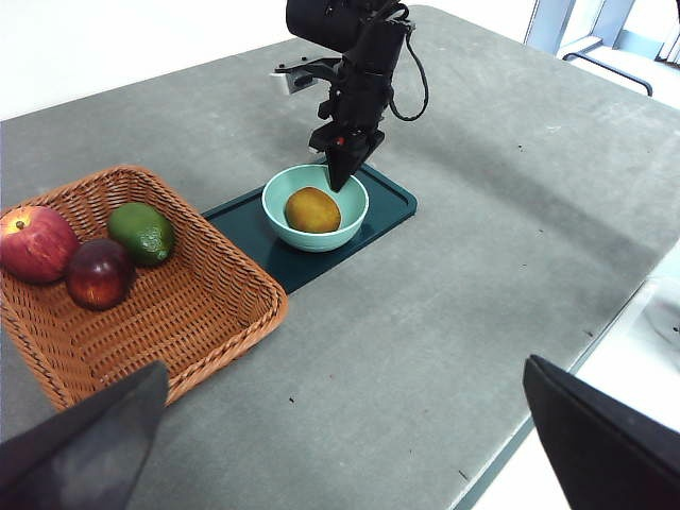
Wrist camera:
- Would at least one of these be false in the camera view: 'the dark maroon fruit at pixel 99,272 is left of the gripper', 'the gripper is right of the dark maroon fruit at pixel 99,272'?
= no
- A point one quarter of the way from the dark maroon fruit at pixel 99,272 toward the orange-yellow fruit at pixel 313,210 lies on which side of the dark maroon fruit at pixel 99,272, right or left?
= right
- If only the red apple at pixel 37,242 can be moved, which way, right or left, should it go in the camera image to line up with the gripper?
= right
- When pixel columns are numbered from the left, which object has the smaller column index, the orange-yellow fruit at pixel 313,210 or the red apple at pixel 37,242?
= the red apple
